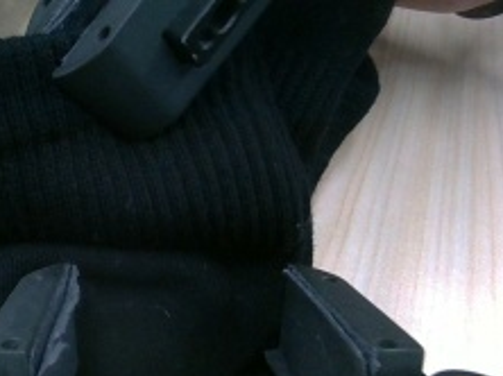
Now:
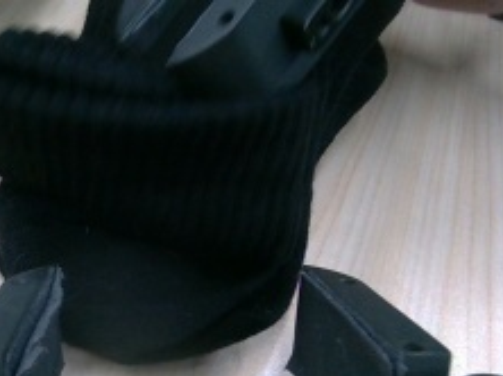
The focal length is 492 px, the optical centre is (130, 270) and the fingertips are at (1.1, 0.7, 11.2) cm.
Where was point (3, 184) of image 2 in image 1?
out of view
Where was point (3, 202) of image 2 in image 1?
out of view
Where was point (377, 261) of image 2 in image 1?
[393, 282]
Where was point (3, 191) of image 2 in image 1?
out of view
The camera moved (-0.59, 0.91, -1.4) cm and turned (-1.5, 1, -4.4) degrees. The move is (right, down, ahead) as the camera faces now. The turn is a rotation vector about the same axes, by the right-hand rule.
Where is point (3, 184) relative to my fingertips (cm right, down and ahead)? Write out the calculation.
In image 1: out of view, so can't triangulate
Estimated depth ≈ 11.4 cm
Right of the camera = (x − centre x) × depth / focal length = (3 − 130) × 11.4 / 492 = -2.9 cm
Down from the camera = (y − centre y) × depth / focal length = (184 − 270) × 11.4 / 492 = -2.0 cm
From the fingertips = (right, down, depth) − fingertips = (-2.9, -2.0, 11.4) − (1.1, 0.7, 11.2) = (-4.0, -2.7, 0.2) cm
If I closed now, would that point be between the fingertips? no
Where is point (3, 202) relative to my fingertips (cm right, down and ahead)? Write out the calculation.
In image 1: out of view, so can't triangulate
Estimated depth ≈ 11.1 cm
Right of the camera = (x − centre x) × depth / focal length = (3 − 130) × 11.1 / 492 = -2.9 cm
Down from the camera = (y − centre y) × depth / focal length = (202 − 270) × 11.1 / 492 = -1.5 cm
From the fingertips = (right, down, depth) − fingertips = (-2.9, -1.5, 11.1) − (1.1, 0.7, 11.2) = (-4.0, -2.2, -0.1) cm
If I closed now, would that point be between the fingertips? no
